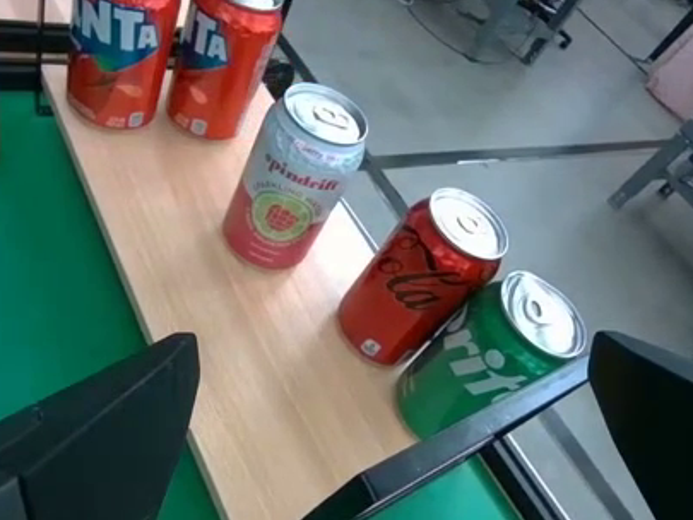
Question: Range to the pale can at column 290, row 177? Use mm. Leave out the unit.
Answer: 333

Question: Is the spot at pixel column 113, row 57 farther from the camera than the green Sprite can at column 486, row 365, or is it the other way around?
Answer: spot at pixel column 113, row 57

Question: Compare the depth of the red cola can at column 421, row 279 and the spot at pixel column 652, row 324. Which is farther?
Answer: spot at pixel column 652, row 324

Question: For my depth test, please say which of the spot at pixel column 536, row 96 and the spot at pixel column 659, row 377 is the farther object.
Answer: spot at pixel column 536, row 96

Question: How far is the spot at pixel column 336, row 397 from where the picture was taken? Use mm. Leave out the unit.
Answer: 358

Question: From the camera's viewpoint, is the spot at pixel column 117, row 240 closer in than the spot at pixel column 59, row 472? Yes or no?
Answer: No.

